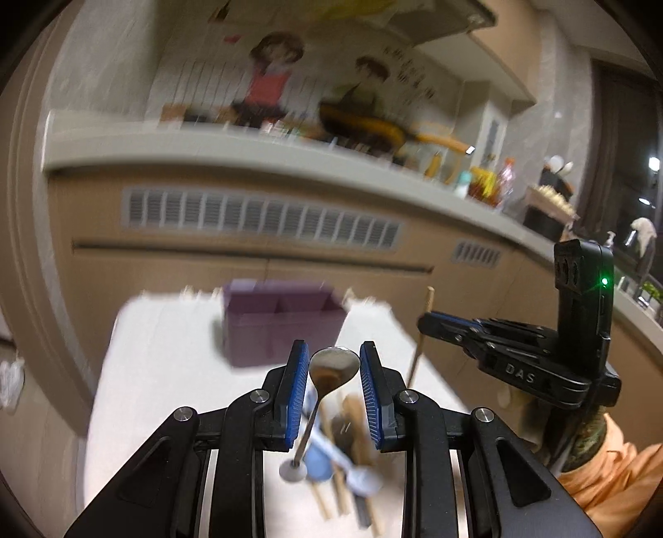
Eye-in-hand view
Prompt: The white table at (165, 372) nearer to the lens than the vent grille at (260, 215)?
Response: yep

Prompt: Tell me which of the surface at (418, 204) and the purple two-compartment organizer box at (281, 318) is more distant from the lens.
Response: That would be the surface at (418, 204).

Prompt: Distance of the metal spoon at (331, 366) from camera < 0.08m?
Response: nope

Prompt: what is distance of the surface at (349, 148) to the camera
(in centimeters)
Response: I'd estimate 66.6cm.

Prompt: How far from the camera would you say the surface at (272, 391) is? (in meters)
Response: It's roughly 0.082m from the lens.

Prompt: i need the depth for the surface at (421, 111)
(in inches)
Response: The depth is 38.2in.

